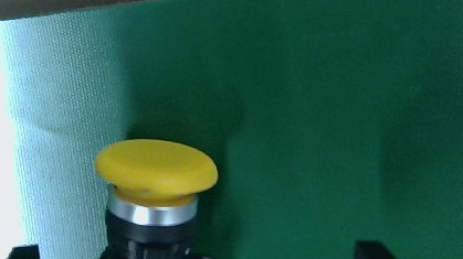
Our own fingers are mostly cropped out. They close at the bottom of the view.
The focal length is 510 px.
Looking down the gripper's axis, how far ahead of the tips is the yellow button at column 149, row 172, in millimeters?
6 millimeters

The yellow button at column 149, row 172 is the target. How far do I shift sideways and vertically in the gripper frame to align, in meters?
0.014 meters left, 0.025 meters up

